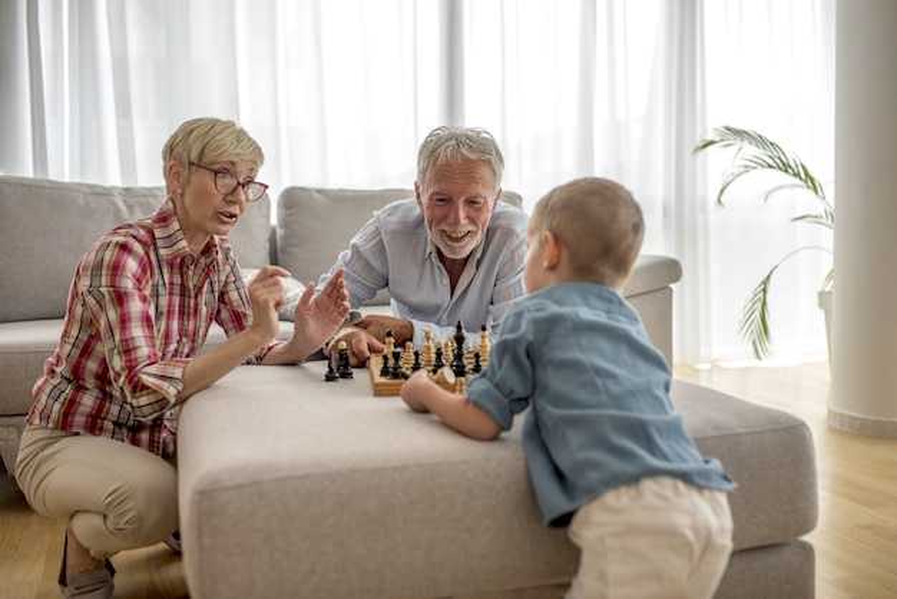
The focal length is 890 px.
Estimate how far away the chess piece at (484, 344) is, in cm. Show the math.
Opposite edges: (486, 326), (481, 369)
Real span ~ 9.2 cm
Apparent span = sqrt((486 - 481)**2 + (369 - 326)**2) = 43 px
Distance = focal length * real span / apparent span = 890 * 9.2 / 43 = 190.4 cm
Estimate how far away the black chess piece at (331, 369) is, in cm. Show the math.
Opposite edges: (331, 353), (331, 381)
Real span ~ 6.3 cm
Apparent span = 381 - 353 = 28 px
Distance = focal length * real span / apparent span = 890 * 6.3 / 28 = 200.2 cm
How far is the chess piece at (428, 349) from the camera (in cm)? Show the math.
Opposite edges: (429, 330), (429, 373)
Real span ~ 9.7 cm
Apparent span = 373 - 330 = 43 px
Distance = focal length * real span / apparent span = 890 * 9.7 / 43 = 200.8 cm
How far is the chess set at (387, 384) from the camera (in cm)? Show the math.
Opposite edges: (329, 350), (488, 353)
Real span ~ 34.6 cm
Apparent span = sqrt((488 - 329)**2 + (353 - 350)**2) = 159 px
Distance = focal length * real span / apparent span = 890 * 34.6 / 159 = 193.7 cm
